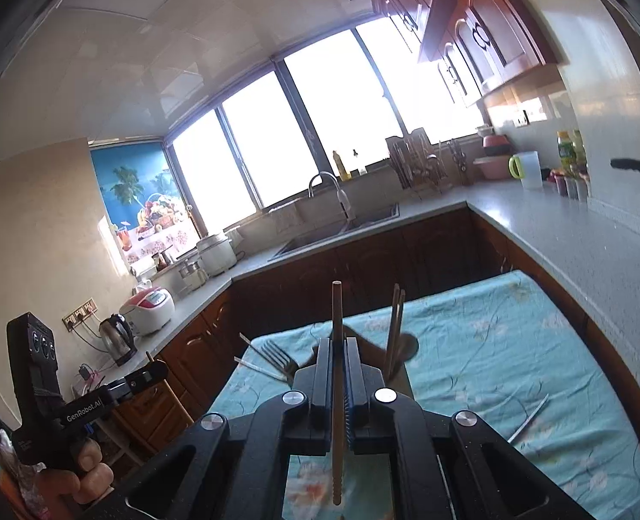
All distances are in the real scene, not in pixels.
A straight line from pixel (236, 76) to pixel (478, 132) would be 1.9 m long.
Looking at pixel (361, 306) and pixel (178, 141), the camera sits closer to pixel (361, 306).
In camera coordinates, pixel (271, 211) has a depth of 2.0 m.
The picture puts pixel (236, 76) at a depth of 1.8 m.
